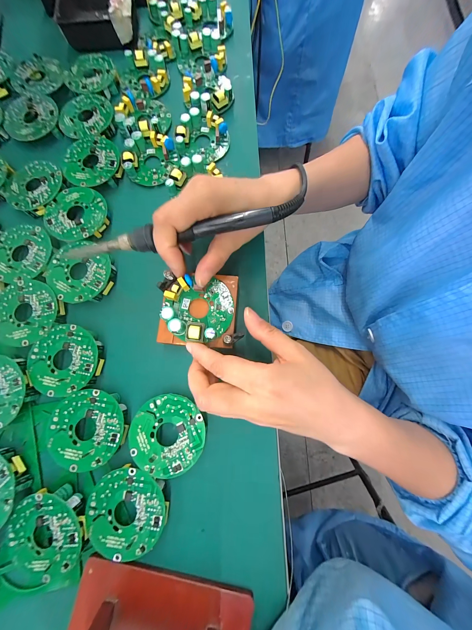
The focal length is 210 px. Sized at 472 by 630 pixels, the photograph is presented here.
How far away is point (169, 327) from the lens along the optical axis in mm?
184

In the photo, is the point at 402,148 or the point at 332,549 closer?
the point at 402,148

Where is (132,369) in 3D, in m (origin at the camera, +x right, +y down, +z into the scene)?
(-0.105, 0.055, 0.216)

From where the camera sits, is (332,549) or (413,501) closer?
(413,501)

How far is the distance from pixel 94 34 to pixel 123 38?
0.036 meters

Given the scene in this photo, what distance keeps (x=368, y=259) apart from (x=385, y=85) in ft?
5.285

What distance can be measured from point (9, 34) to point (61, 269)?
42.7 cm

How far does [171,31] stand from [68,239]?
31.5 centimetres

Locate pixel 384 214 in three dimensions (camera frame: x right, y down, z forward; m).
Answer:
(0.181, -0.123, 0.259)

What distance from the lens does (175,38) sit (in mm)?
276

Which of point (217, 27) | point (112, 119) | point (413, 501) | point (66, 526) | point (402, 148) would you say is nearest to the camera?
point (66, 526)

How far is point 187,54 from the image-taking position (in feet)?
0.932

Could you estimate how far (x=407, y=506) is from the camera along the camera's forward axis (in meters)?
0.208

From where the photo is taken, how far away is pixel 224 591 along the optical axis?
0.172 metres

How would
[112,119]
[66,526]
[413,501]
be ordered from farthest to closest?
[112,119]
[413,501]
[66,526]

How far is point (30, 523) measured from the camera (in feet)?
0.563

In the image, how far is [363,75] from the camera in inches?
43.79

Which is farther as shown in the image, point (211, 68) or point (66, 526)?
point (211, 68)

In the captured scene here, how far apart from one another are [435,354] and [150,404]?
26.4 centimetres

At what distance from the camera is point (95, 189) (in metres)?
0.239

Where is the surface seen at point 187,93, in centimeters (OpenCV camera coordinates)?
(-6.0, -27.3, 26.4)

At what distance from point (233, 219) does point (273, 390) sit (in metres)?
0.134

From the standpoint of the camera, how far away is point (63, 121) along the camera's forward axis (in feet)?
0.829
